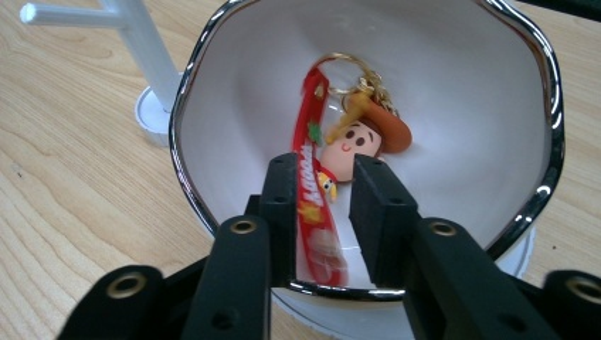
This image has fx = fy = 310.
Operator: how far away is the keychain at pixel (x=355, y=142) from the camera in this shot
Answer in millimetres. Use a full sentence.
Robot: Along the camera's viewing axis, the keychain at pixel (x=355, y=142) is 155 mm out.
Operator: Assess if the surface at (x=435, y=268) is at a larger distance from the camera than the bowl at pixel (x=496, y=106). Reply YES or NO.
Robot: NO
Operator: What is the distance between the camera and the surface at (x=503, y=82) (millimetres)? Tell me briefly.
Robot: The surface at (x=503, y=82) sits 114 mm from the camera.
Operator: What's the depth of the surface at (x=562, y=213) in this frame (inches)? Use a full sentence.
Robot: From where the picture was taken, the surface at (x=562, y=213) is about 6.8 in away.
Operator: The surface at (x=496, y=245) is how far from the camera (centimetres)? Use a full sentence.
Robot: From where the picture was taken, the surface at (x=496, y=245) is about 8.8 cm away.
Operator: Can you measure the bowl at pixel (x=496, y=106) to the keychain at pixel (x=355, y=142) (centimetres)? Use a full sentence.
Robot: The distance separating the bowl at pixel (x=496, y=106) and the keychain at pixel (x=355, y=142) is roughly 6.2 cm.
